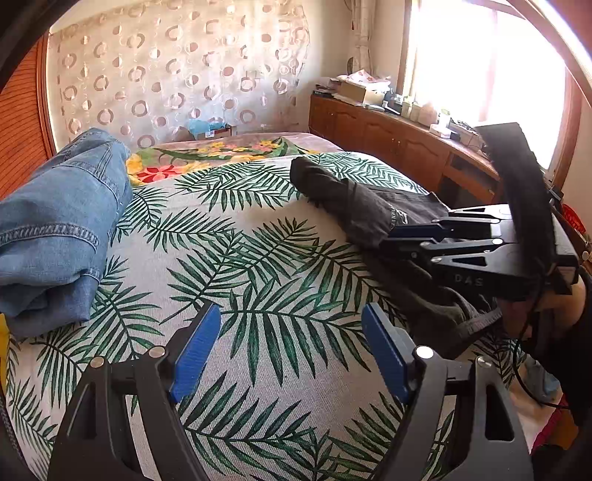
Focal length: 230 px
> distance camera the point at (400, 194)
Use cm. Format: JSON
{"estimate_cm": 34}
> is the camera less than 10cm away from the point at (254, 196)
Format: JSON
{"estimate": false}
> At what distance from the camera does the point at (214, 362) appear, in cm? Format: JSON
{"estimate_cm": 14}
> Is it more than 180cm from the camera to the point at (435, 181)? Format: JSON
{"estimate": false}
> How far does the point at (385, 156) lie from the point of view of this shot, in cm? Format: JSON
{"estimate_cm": 140}
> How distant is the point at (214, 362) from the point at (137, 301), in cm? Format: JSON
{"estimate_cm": 9}
